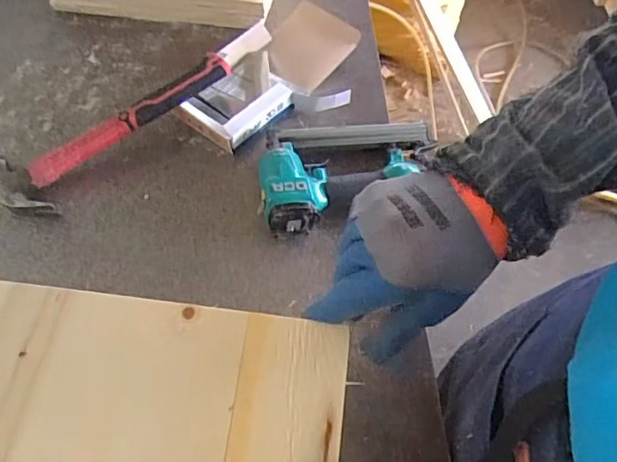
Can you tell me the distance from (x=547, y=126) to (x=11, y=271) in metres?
0.583

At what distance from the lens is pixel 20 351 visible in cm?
35.1

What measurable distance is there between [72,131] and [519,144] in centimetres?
62.3

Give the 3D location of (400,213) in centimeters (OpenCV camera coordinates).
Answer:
(5.6, -1.1, 32.8)

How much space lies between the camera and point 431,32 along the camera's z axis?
1.682 meters

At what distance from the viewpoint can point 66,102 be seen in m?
0.775

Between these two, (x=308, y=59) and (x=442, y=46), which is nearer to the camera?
(x=308, y=59)

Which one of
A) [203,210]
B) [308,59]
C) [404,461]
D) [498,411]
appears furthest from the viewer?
[308,59]

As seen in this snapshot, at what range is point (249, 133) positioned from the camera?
0.698 m

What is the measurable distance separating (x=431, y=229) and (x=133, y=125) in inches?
19.26

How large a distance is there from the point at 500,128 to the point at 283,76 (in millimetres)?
501

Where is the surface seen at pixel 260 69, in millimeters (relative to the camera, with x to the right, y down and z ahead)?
(-70, -234, 776)

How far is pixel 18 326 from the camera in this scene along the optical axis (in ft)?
1.180

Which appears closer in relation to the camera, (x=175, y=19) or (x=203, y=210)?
(x=203, y=210)

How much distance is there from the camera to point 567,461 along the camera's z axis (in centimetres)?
32.4

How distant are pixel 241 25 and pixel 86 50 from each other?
9.66 inches

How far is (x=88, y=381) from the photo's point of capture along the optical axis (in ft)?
1.134

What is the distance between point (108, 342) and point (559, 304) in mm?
359

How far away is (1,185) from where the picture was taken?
26.07 inches

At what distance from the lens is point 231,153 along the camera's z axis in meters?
0.688

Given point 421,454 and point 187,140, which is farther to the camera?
point 187,140

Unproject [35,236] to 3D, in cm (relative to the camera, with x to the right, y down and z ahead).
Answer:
(-33.1, 0.7, 64.8)

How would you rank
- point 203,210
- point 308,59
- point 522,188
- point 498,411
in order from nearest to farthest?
1. point 522,188
2. point 498,411
3. point 203,210
4. point 308,59
